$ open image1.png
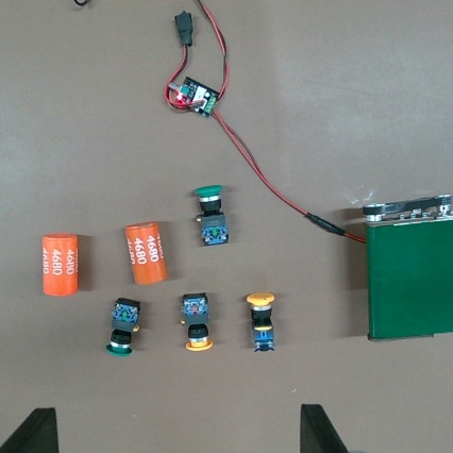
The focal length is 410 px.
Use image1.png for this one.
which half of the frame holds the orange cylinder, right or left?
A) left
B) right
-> A)
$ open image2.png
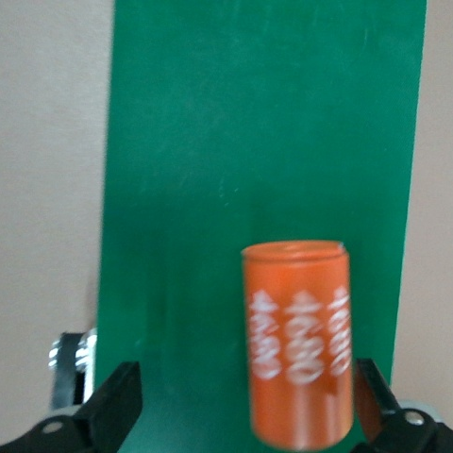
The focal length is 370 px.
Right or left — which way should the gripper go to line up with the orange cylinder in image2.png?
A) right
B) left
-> A)
